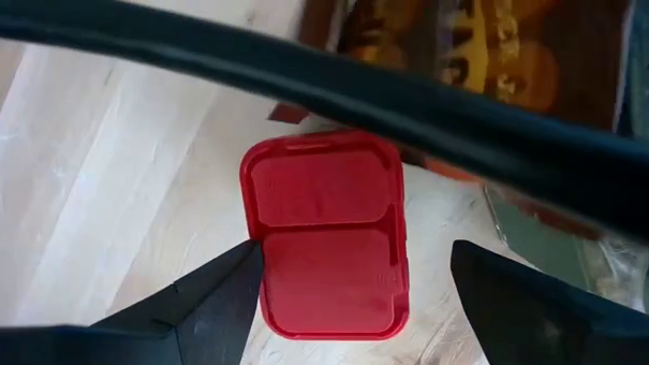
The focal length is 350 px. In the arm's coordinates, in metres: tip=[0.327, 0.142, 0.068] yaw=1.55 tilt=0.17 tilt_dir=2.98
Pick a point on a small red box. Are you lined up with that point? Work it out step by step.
Small red box: pixel (329, 249)
Going straight down, the gripper lands at: (359, 253)
Gap right in the picture ≈ -0.009 m
Gap up in the picture ≈ 0.002 m
Picture right, in the arm's axes = (cos(yaw), sin(yaw)) = (cos(1.55), sin(1.55)) = (0.021, 1.000)
Picture up, in the arm's axes = (-sin(yaw), cos(yaw)) = (-1.000, 0.021)
Move = gap right × picture right + gap up × picture up = -0.009 × (0.021, 1.000) + 0.002 × (-1.000, 0.021) = (-0.002, -0.009) m
Target = tip + move = (0.327, 0.142) + (-0.002, -0.009) = (0.325, 0.133) m
Distance to move = √((-0.002)² + (-0.009)²) = 0.009 m
Lined up (within 0.02 m)? 0.009 < 0.02, so yes
